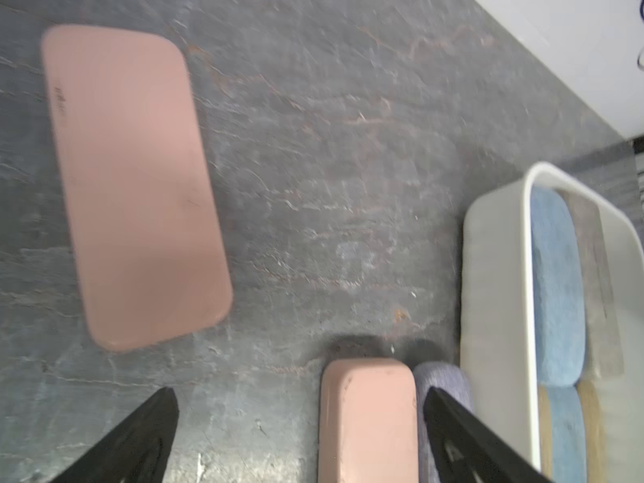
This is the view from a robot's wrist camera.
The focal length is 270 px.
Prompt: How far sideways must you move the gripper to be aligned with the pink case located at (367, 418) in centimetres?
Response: right by 4.4

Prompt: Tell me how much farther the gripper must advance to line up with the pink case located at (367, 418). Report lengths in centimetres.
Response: 5.0

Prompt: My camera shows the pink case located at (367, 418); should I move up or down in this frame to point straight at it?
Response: down

